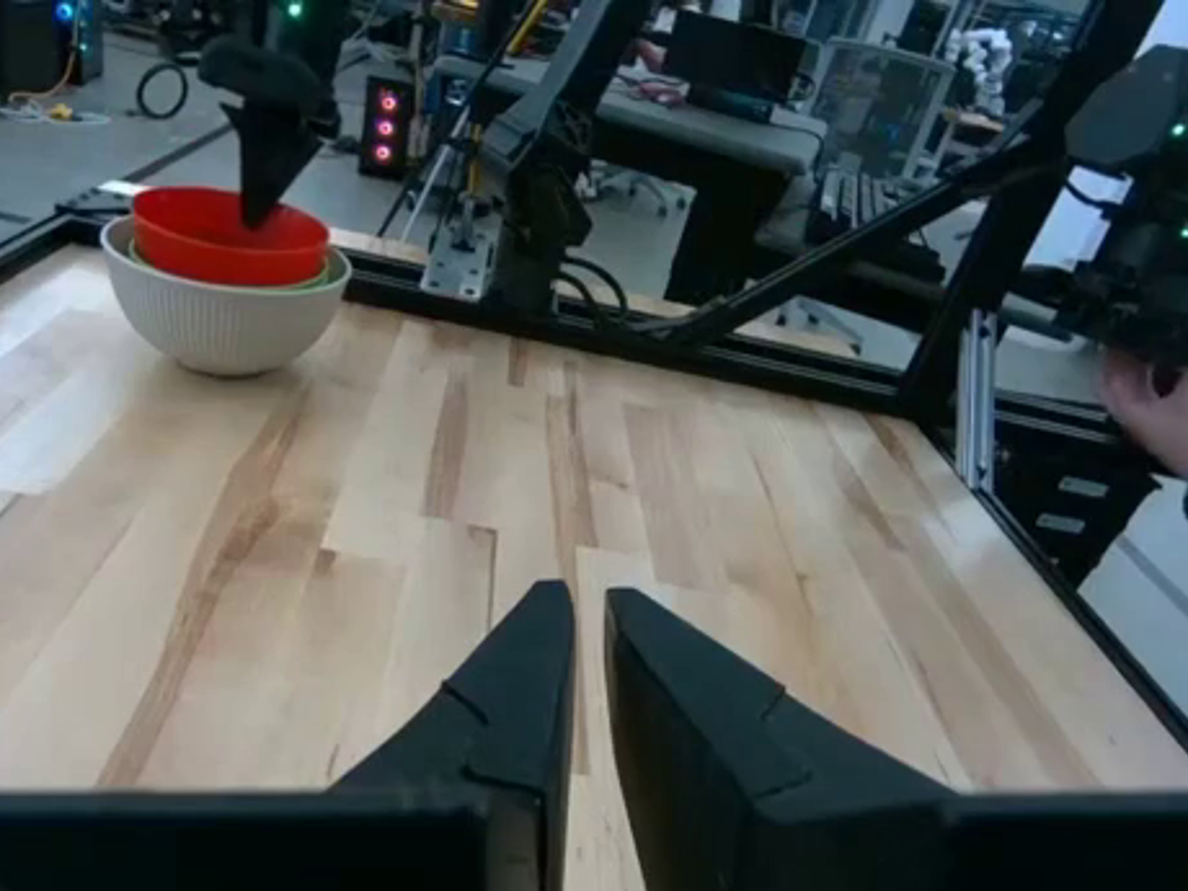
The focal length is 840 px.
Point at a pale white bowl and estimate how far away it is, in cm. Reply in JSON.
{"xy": [233, 331], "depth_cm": 48.5}
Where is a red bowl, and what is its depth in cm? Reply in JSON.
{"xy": [262, 259], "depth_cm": 49.6}
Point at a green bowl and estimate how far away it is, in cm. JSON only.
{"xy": [313, 282], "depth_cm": 53.3}
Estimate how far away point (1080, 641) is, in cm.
48.8
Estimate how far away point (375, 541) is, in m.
0.426
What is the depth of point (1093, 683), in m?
0.456
